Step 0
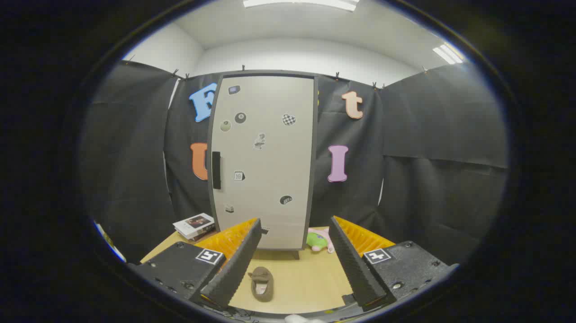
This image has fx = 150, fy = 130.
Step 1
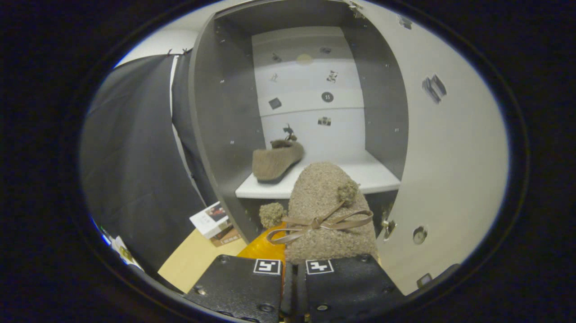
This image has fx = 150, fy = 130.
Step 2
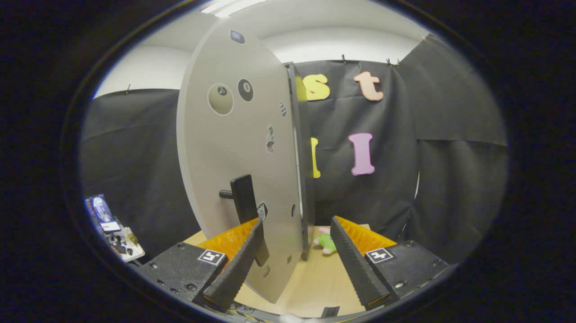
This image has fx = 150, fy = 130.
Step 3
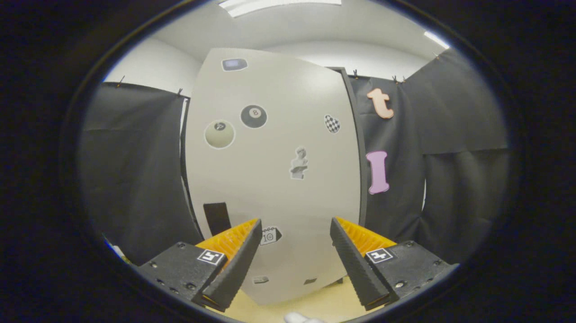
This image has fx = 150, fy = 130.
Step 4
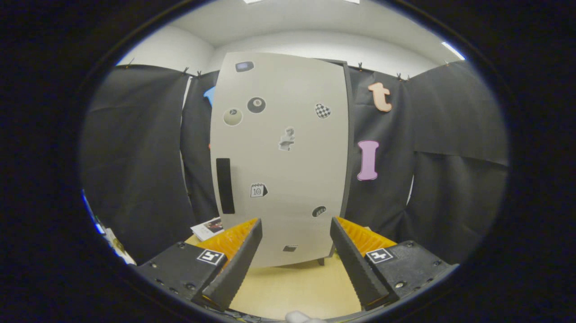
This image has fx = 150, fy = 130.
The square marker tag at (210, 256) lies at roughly 0.068 m from the camera.
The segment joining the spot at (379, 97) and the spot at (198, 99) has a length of 1.389 m.
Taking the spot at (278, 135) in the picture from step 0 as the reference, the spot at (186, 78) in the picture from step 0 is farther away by 0.327 m.
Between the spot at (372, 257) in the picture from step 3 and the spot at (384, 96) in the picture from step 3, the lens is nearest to the spot at (372, 257) in the picture from step 3.
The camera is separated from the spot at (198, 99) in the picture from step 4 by 0.954 m.
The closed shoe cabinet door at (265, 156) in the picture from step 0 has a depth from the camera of 0.570 m.
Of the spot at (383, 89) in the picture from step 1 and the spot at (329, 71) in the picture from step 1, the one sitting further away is the spot at (329, 71) in the picture from step 1.
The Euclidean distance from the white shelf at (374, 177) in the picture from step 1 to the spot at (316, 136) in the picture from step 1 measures 0.269 m.
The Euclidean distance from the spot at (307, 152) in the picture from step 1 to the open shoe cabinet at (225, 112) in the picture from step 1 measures 0.323 m.
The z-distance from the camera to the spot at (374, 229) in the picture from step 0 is 1.540 m.
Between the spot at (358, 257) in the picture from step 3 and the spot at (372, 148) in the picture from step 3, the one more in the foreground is the spot at (358, 257) in the picture from step 3.
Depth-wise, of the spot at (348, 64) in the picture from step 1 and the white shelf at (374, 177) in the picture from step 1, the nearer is the white shelf at (374, 177) in the picture from step 1.
